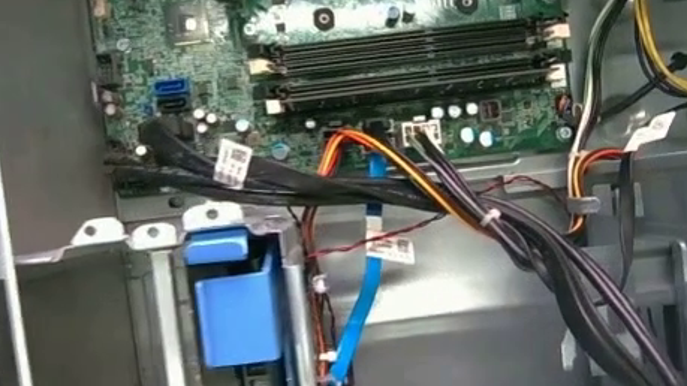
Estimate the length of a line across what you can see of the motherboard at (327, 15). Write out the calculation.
Real size ≈ 24.5 cm
Edge pixels: (92, 15), (565, 15)
Size in pixels = 565 - 92 = 473 px
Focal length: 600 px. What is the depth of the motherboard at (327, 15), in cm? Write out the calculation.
Distance = focal length · real size / size in pixels = 600 · 24.5 / 473 = 31.1 cm
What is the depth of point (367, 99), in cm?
30.1
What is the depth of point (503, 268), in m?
0.333
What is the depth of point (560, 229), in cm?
32.0
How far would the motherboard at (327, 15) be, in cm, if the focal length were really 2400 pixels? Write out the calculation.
Distance = focal length · real size / size in pixels = 2400 · 24.5 / 473 = 124.3 cm
